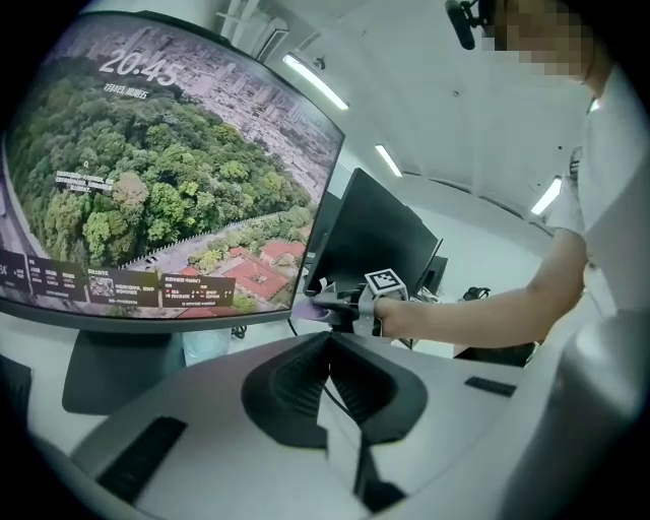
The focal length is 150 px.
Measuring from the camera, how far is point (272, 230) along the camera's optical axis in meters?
0.186

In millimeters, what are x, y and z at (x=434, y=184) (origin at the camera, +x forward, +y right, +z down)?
(3675, 3076, -2126)

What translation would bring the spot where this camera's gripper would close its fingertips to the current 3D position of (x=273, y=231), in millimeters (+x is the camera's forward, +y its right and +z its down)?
(78, -77, -87)

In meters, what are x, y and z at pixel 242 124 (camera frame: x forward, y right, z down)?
(0.117, -0.089, -0.139)

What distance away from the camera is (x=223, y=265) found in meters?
0.154

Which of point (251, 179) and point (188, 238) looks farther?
point (251, 179)

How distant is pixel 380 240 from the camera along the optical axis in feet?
1.367

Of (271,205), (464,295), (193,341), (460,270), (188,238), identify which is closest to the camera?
(188,238)

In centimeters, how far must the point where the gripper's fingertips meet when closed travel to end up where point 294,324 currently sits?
35.8

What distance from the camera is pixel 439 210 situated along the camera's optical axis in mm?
3535

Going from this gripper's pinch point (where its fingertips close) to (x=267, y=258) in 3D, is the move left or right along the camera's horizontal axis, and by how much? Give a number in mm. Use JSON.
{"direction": "left", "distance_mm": 87}

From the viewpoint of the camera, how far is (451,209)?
3335 millimetres

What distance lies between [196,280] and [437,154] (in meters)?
4.396

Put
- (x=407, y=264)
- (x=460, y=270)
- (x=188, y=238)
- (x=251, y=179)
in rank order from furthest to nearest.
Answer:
(x=460, y=270) > (x=407, y=264) > (x=251, y=179) > (x=188, y=238)

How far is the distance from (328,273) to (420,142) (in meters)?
3.989

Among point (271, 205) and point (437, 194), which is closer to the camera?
point (271, 205)

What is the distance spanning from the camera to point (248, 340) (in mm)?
298

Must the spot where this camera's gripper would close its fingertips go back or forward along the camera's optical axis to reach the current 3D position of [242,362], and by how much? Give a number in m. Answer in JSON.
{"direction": "back", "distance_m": 0.048}

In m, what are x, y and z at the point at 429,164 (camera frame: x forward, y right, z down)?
(3.170, 2.609, -2.418)

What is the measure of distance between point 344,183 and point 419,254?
3.388m

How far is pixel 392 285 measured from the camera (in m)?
0.289

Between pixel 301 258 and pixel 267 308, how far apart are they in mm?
91

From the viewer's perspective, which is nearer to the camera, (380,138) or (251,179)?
(251,179)

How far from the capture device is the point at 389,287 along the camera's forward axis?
0.286 meters

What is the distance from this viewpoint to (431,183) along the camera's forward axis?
12.232 feet

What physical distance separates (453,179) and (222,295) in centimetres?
505.2

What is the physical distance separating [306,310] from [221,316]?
18.4cm
